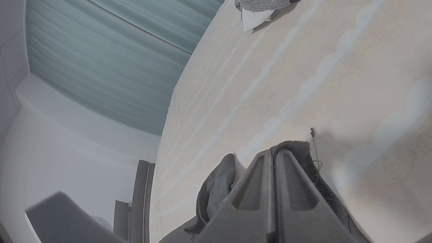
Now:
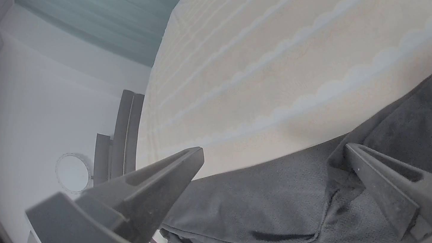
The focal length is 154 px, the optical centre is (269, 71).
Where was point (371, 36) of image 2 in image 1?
[228, 149]
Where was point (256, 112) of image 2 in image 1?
[194, 189]
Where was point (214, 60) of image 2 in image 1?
[184, 149]
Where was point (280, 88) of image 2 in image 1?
[201, 176]
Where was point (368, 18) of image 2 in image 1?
[230, 135]
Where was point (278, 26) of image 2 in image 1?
[205, 132]
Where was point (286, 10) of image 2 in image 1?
[208, 120]
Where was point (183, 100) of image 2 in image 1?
[172, 176]
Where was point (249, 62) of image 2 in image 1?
[194, 155]
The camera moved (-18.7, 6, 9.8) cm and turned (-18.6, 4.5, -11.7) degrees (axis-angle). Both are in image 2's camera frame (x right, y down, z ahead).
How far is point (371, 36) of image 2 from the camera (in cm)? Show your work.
Same point in image 1: (228, 149)
Lens distortion: too large to triangulate
Estimated depth ≈ 12.7 cm
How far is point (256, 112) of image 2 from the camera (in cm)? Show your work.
Same point in image 1: (194, 189)
Lens distortion: too large to triangulate
Estimated depth ≈ 18.4 cm
